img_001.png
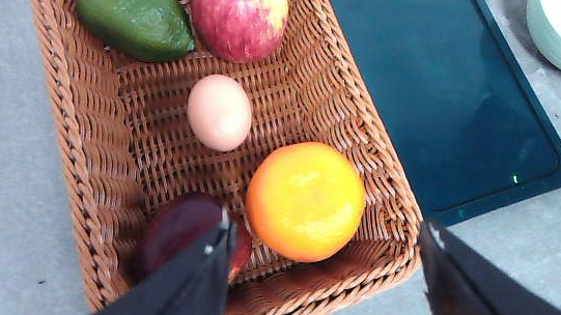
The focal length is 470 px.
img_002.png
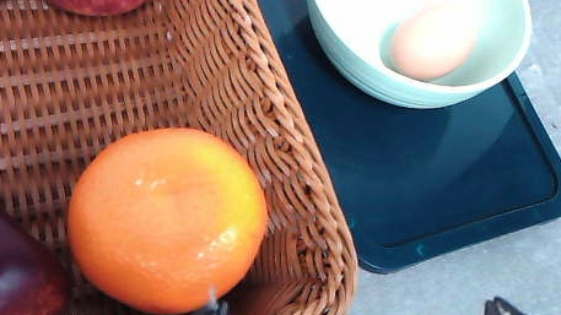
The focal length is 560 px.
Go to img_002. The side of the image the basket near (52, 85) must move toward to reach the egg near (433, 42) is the right.
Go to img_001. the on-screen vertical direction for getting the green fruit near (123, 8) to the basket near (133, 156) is down
